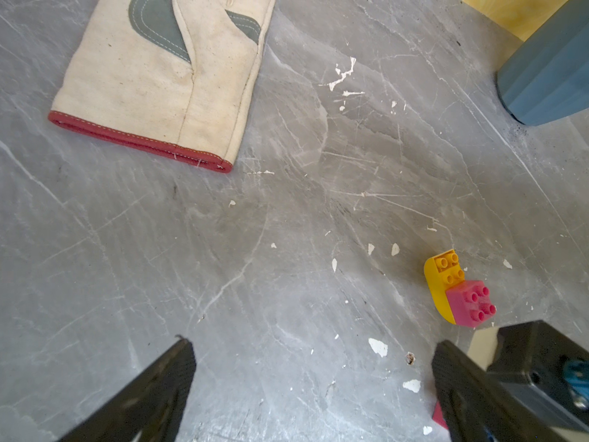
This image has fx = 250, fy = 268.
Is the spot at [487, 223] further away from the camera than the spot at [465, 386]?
Yes.
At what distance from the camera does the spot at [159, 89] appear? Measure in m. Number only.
0.209
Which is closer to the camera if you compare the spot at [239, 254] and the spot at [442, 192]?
spot at [239, 254]
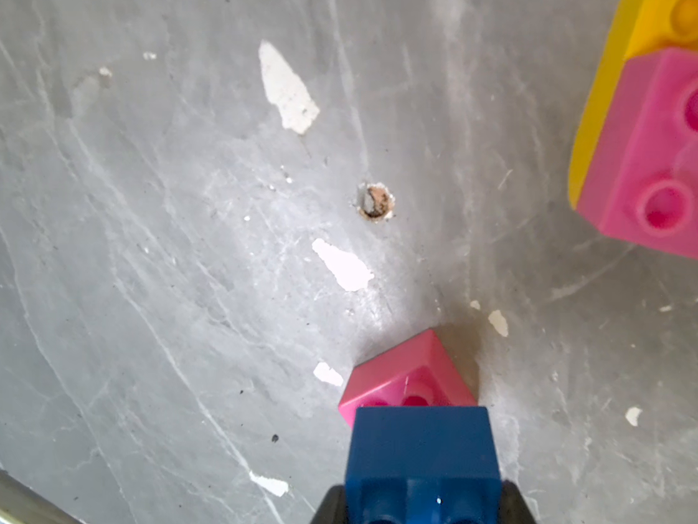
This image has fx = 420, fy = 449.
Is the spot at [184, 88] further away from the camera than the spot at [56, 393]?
No.
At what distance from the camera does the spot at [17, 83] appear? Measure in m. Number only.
0.139
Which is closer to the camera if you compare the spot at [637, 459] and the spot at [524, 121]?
spot at [524, 121]
